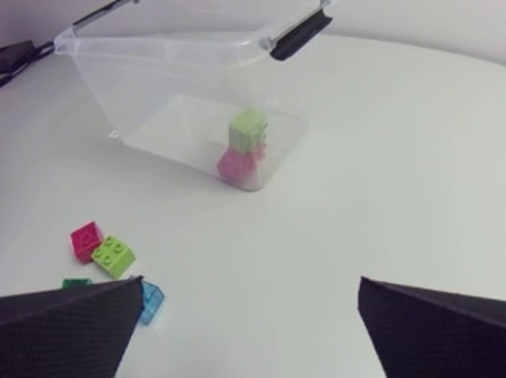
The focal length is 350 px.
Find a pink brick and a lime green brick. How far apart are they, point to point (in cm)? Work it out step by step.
Pink brick: pixel (86, 237), depth ≈ 33.8 cm
Lime green brick: pixel (246, 129), depth ≈ 30.4 cm
Offset in the image plane ≈ 19.8 cm
Depth offset = 33.8 - 30.4 = 3.4 cm
Distance = √(offset in the image plane² + depth offset²) = √(19.8² + 3.4²) = 20.1 cm
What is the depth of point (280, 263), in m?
0.312
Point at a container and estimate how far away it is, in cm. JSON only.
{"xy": [174, 51], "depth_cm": 24.3}
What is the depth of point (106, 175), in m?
0.427
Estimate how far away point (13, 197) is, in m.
0.431
